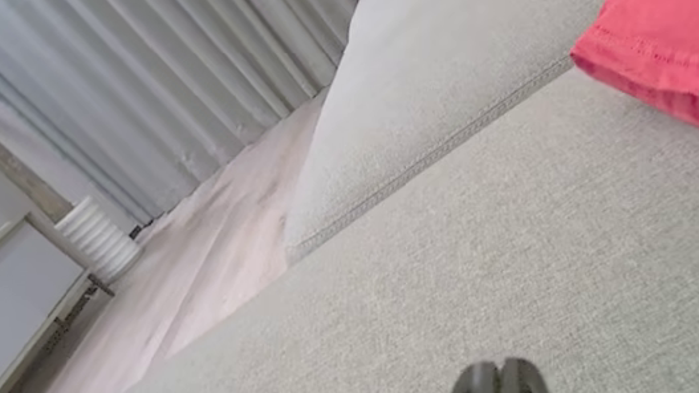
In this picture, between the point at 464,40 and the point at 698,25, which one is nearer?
the point at 698,25

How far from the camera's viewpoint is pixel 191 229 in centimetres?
324.6

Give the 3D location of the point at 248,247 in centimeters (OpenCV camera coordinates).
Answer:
(-32.6, 17.6, 229.5)

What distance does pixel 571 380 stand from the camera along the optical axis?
0.19m

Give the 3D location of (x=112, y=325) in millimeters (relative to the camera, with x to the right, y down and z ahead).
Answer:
(-928, 524, 2787)

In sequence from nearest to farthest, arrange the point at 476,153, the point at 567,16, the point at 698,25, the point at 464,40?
the point at 698,25
the point at 476,153
the point at 567,16
the point at 464,40

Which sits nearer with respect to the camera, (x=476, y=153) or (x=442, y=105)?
(x=476, y=153)

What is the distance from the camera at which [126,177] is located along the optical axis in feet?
13.79

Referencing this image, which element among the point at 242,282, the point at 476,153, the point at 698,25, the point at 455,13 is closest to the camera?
the point at 698,25

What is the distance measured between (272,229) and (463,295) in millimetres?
2032

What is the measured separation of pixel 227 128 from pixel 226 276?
1.99 metres

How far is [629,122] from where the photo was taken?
29.5cm

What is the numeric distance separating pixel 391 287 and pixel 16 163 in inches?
139.71

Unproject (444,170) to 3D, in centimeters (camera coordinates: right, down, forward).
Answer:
(6.1, -1.7, 42.7)

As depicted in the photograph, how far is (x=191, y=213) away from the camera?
139.15 inches

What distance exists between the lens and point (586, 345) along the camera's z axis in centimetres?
19.8

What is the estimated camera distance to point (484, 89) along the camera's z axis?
63.5 cm

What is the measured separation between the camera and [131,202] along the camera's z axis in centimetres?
426.4

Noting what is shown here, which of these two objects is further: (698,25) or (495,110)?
(495,110)

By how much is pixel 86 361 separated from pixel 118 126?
1822 millimetres

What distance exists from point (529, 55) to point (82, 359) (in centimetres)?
249.4

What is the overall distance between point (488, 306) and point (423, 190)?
170 millimetres

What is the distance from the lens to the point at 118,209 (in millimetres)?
4289
